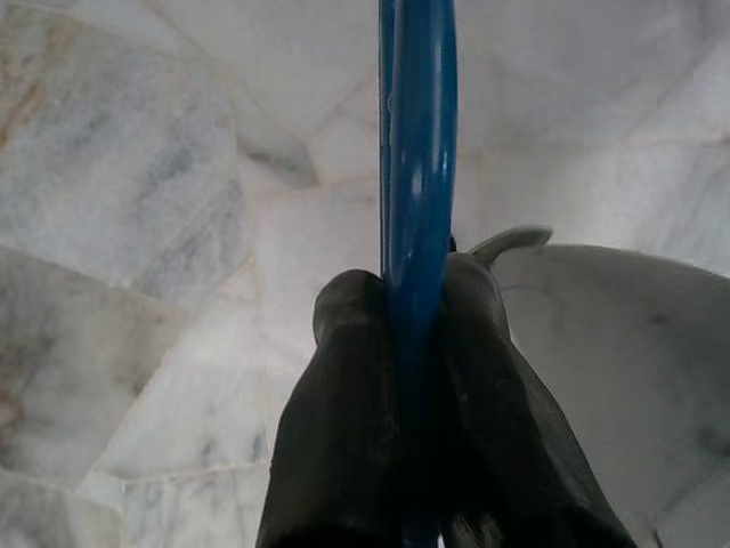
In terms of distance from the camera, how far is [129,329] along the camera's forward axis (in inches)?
26.63

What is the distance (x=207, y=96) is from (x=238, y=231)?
18.4 centimetres

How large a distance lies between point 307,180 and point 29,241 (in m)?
0.413

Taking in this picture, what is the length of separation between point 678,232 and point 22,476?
41.04 inches

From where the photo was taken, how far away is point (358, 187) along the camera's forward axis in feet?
2.075

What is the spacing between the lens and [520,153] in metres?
0.589

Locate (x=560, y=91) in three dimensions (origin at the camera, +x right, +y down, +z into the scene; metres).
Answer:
(0.245, -0.230, 0.578)

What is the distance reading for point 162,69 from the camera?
24.14 inches

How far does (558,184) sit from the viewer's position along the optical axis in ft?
1.956

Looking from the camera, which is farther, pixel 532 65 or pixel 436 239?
pixel 532 65

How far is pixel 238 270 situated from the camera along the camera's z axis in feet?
2.157

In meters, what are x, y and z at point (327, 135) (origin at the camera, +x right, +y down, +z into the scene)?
(-0.051, -0.187, 0.620)

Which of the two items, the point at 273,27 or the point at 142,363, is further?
the point at 142,363

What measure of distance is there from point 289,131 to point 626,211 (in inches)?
18.10

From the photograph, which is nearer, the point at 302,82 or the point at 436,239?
the point at 436,239

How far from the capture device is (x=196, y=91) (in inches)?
24.30

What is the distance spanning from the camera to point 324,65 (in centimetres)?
60.0

